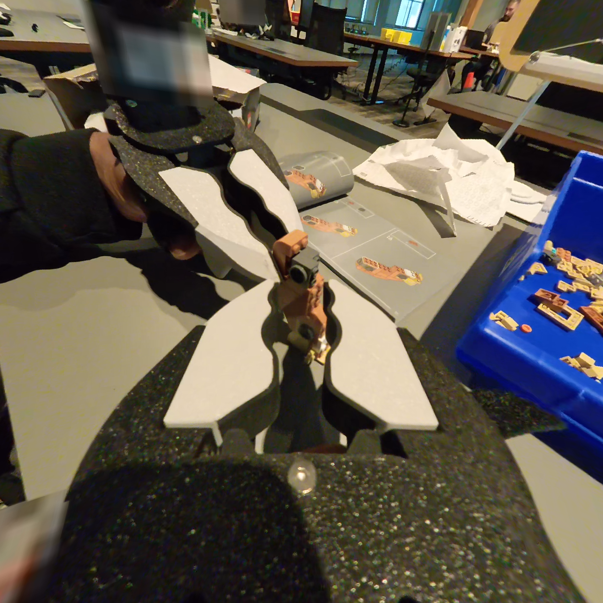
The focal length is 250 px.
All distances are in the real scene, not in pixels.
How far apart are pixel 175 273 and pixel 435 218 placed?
341 mm

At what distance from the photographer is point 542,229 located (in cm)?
15.5

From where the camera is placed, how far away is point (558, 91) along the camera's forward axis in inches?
71.65

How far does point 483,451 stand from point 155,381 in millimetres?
86

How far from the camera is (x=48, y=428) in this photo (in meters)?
0.148

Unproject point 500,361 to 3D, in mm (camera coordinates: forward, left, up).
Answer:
(167, -132, -40)

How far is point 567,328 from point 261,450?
0.291 metres

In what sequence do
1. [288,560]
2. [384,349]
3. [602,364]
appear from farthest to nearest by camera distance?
[602,364] → [384,349] → [288,560]

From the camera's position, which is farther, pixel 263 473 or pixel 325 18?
pixel 325 18

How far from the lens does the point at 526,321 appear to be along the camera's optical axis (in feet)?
0.791

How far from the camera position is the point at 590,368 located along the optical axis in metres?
0.204

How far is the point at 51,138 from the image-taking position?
19.3 centimetres

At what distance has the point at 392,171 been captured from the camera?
1.343ft

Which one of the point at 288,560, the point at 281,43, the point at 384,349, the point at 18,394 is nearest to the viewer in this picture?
the point at 288,560

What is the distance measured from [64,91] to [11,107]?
0.751 feet

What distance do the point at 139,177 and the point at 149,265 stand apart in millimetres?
119

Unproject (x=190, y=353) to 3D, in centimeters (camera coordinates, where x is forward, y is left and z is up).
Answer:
(8.2, 3.6, -1.7)

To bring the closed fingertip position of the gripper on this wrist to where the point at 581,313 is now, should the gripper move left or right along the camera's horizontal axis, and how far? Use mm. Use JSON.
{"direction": "right", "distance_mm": 279}

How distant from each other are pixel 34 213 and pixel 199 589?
26.9 centimetres

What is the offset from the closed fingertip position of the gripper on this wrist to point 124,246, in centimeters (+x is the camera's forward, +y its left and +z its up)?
(11.0, 17.8, 4.6)

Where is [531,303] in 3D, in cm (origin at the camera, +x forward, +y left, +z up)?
(25.9, -23.5, -0.2)

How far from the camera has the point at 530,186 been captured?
0.464m

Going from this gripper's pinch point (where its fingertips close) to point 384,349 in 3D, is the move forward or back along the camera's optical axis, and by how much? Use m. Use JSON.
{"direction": "back", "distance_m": 0.059}

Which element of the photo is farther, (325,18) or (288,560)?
(325,18)

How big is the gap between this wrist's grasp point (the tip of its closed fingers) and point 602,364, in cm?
27.5

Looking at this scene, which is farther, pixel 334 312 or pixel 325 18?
pixel 325 18

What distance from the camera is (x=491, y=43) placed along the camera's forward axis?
4010 mm
